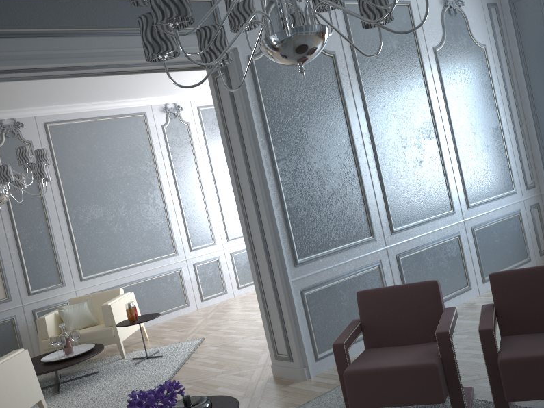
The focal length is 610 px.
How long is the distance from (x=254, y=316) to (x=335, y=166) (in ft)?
8.66

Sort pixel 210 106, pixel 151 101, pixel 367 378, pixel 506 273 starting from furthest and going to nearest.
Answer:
pixel 210 106, pixel 151 101, pixel 506 273, pixel 367 378

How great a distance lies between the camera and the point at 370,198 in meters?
4.59

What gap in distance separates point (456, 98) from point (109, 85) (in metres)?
3.55

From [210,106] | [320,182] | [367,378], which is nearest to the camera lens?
[367,378]

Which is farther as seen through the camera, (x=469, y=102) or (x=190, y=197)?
(x=190, y=197)

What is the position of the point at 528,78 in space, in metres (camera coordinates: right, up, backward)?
(2.50, 1.22, -5.97)

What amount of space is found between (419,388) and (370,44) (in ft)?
9.60

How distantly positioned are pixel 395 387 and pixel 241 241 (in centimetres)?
556

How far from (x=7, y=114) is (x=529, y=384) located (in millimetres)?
5884

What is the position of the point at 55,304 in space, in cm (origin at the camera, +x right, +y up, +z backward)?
(-238, -111, -662)

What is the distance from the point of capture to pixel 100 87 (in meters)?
6.44

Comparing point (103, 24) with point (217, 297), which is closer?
point (103, 24)

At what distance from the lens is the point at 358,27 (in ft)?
15.5

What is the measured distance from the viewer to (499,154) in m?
5.73

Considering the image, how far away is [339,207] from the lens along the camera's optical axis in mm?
4375

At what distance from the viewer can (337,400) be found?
11.5 ft

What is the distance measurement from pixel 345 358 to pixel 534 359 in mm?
864

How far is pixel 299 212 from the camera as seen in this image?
4.14 m

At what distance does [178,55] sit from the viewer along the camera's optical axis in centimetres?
207

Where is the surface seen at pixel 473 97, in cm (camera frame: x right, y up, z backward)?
(183, 97, -557)

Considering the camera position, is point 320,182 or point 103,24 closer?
point 103,24

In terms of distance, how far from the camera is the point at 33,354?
21.1ft
